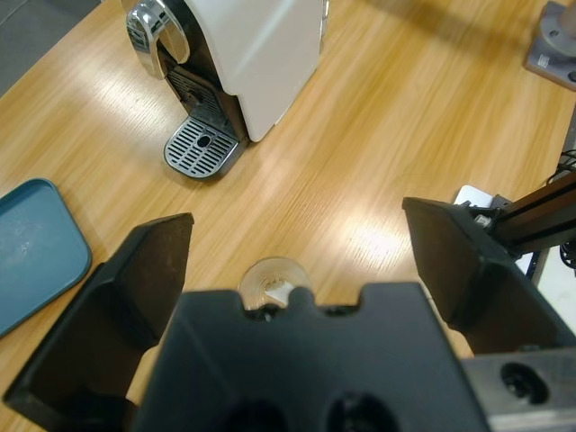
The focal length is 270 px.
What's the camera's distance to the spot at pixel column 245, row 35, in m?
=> It's 0.242 m away.
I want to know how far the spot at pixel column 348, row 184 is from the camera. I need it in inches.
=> Depth: 14.5 in.
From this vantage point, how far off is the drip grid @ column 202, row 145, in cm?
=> Around 36.2 cm.
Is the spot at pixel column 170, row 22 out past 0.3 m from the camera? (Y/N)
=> N
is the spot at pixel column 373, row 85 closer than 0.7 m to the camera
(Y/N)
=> Y
